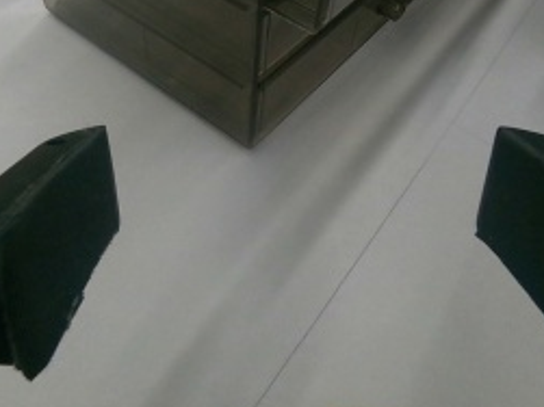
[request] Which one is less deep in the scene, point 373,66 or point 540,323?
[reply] That would be point 540,323.
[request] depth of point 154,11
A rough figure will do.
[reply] Somewhere near 173 mm.
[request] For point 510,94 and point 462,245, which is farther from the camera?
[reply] Point 510,94 is deeper.
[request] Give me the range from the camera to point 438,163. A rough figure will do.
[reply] It's roughly 207 mm from the lens.
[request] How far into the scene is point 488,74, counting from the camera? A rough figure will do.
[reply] Approximately 238 mm.
